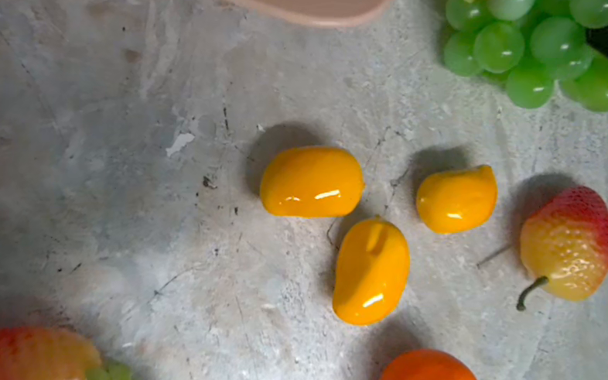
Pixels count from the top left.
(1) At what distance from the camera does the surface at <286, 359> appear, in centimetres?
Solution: 20.0 cm
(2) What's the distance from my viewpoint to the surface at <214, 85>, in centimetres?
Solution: 18.7 cm
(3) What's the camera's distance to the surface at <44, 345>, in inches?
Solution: 5.6 in
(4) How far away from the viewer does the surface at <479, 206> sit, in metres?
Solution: 0.217 m
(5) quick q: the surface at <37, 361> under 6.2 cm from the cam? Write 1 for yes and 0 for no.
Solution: 0
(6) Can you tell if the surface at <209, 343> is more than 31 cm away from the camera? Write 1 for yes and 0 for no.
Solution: 0
